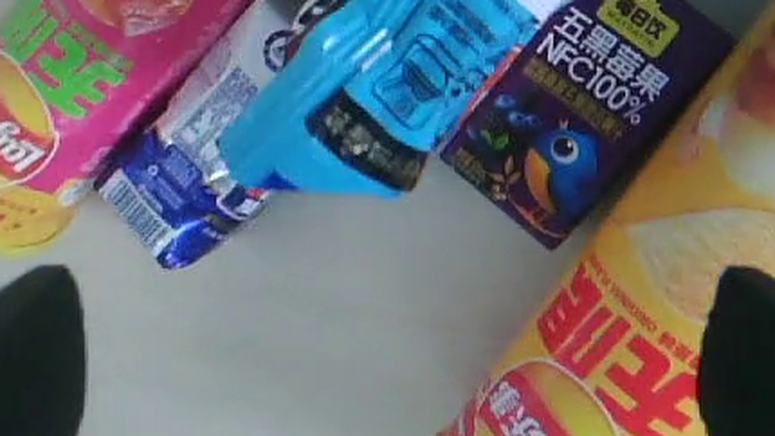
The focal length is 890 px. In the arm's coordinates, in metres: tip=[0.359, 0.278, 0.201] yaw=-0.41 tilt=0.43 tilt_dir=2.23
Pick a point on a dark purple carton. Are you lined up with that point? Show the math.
Dark purple carton: pixel (608, 74)
Spot straight below the gripper: (591, 116)
Offset right in the image ≈ 0.004 m
Offset up in the image ≈ 0.014 m
Image right, in the arm's axes = (cos(yaw), sin(yaw)) = (cos(-0.41), sin(-0.41)) = (0.917, -0.399)
Image up, in the arm's axes = (-sin(yaw), cos(yaw)) = (0.399, 0.917)
Move = offset right × image right + offset up × image up = 0.004 × (0.917, -0.399) + 0.014 × (0.399, 0.917) = (0.009, 0.011) m
New position = tip + move = (0.359, 0.278) + (0.009, 0.011) = (0.368, 0.289) m
Distance to move = √(0.009² + 0.011²) = 0.014 m
Lined up (within 0.02 m)? 0.014 < 0.02, so yes
